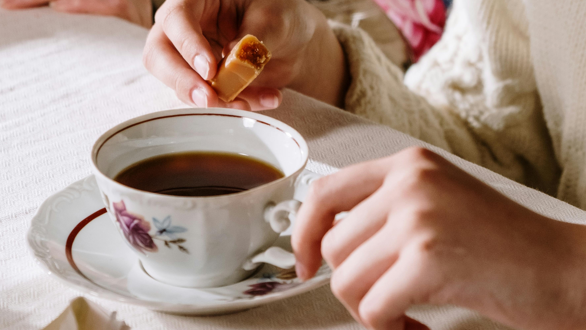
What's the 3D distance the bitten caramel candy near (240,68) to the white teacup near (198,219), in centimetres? 13.9 cm.
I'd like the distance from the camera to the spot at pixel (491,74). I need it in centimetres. 91.2 cm.
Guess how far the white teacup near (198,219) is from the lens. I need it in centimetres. 57.7 cm.
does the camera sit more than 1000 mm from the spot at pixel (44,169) No.
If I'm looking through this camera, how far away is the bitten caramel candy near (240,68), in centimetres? 69.2 cm.
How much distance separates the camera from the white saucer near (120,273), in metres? 0.610 m.
